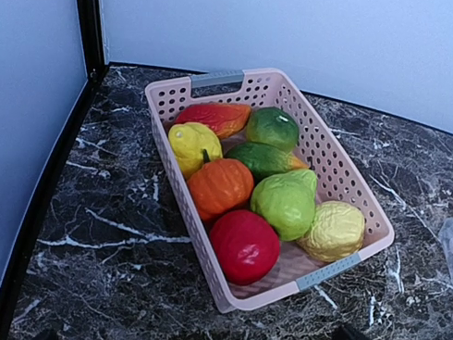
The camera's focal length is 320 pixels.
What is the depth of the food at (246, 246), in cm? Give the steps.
Actual size: about 7.1 cm
Endpoints: (229, 212), (262, 277)
Size in the image = sqrt((262 - 229)^2 + (277 - 212)^2) = 73 px
Depth = focal length * actual size / size in the image = 320 * 7.1 / 73 = 31.1 cm
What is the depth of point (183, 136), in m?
0.345
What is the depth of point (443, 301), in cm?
33.5
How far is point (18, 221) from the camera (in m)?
0.372
